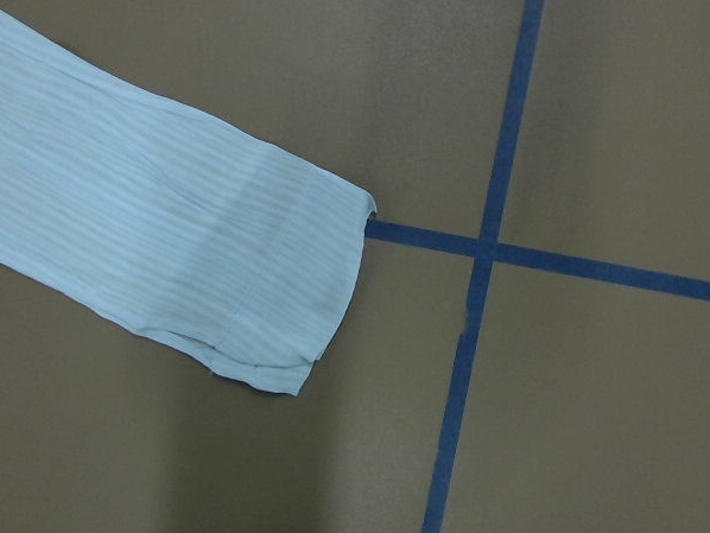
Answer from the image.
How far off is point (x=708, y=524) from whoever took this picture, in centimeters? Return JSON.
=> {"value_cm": 28.9}
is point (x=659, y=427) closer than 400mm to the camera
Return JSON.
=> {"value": true}
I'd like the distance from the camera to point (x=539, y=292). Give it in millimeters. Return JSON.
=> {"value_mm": 289}
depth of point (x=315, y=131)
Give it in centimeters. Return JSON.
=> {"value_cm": 29.3}
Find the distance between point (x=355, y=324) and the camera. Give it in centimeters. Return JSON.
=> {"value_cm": 29.5}
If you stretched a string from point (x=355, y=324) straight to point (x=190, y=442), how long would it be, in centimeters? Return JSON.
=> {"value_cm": 11.0}
